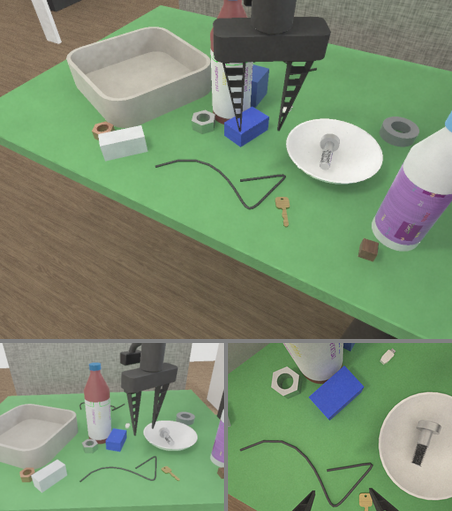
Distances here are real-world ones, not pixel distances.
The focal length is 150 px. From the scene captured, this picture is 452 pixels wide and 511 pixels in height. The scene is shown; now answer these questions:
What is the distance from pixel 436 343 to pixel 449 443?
16.2 cm

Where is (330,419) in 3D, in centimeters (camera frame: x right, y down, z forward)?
(-1.5, -1.1, 23.7)

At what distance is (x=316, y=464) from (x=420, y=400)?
0.601 ft

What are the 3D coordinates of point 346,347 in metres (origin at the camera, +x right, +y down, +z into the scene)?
(0.010, -0.126, 0.238)

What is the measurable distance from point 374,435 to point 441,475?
0.115 meters

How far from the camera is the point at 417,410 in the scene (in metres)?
0.229

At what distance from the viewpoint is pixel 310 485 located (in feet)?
0.773

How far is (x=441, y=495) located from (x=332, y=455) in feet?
0.525

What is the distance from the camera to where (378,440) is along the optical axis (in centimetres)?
23.8

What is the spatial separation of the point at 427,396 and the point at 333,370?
0.451 feet

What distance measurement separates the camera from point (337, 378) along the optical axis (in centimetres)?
21.2

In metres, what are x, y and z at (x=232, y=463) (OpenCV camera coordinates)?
(-0.167, 0.057, 0.238)

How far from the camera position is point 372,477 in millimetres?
236

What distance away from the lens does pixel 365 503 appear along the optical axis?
231 mm

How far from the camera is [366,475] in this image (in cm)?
23.6

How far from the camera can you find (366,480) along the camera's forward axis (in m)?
0.235

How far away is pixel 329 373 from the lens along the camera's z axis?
0.682 feet
